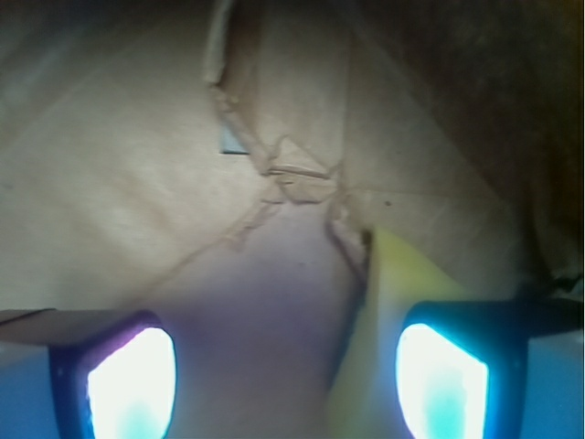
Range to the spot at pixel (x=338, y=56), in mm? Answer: 98 millimetres.
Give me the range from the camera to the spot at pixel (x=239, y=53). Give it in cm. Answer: 9.6 centimetres.
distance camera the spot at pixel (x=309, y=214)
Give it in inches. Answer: 3.9 inches.
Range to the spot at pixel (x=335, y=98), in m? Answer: 0.099 metres.
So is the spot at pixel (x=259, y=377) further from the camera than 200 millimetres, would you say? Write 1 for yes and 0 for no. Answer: 0
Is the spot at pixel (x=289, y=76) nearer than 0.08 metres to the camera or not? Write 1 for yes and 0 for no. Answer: 0
